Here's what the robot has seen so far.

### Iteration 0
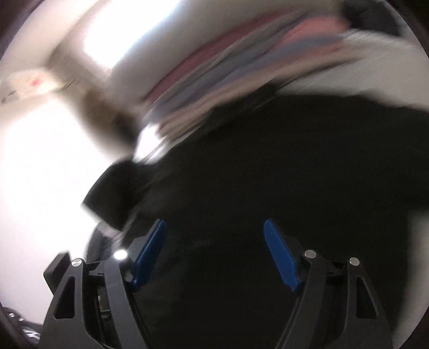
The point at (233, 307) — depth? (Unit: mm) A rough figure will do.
103 mm.
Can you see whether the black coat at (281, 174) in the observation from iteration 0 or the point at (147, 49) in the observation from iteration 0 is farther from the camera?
The point at (147, 49) in the observation from iteration 0.
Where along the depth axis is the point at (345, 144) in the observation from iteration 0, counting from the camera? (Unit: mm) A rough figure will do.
133 mm.

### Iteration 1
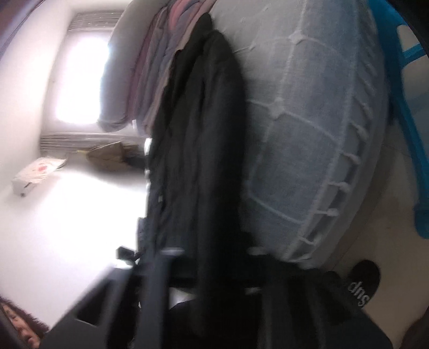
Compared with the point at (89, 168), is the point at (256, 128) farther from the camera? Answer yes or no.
No.
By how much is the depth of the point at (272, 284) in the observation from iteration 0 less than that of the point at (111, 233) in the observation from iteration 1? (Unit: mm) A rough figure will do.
1301 mm.
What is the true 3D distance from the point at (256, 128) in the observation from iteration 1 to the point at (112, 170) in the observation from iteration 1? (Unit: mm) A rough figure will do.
2622 mm.

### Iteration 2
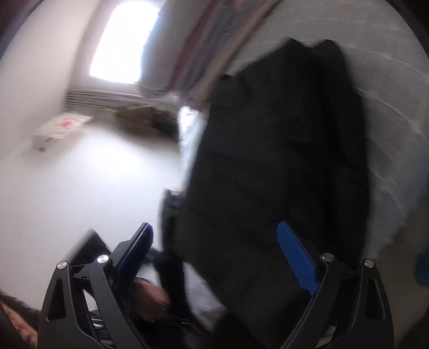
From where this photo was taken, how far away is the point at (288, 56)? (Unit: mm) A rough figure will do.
121 mm.
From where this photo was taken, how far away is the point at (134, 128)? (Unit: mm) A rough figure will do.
2184 mm.
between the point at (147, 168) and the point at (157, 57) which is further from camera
The point at (147, 168).
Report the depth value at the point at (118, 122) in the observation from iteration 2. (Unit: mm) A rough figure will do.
2262 mm.
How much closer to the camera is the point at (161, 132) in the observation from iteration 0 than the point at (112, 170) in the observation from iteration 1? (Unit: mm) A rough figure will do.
1551 mm.
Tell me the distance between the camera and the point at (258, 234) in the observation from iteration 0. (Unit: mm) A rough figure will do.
138 mm.
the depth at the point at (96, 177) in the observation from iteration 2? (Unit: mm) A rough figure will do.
1446 mm.
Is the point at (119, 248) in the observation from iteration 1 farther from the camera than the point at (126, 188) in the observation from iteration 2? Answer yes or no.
No.
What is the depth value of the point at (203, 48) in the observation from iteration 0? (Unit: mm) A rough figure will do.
394 mm.
